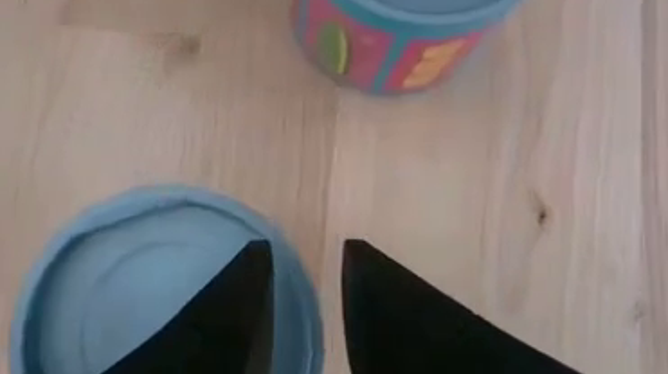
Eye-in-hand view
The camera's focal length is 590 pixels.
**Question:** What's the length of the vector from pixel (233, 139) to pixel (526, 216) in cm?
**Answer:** 9.3 cm

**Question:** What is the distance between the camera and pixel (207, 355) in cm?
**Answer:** 6.3 cm

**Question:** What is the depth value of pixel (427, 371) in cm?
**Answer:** 6.9 cm

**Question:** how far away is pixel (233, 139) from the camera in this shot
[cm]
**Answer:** 18.1 cm

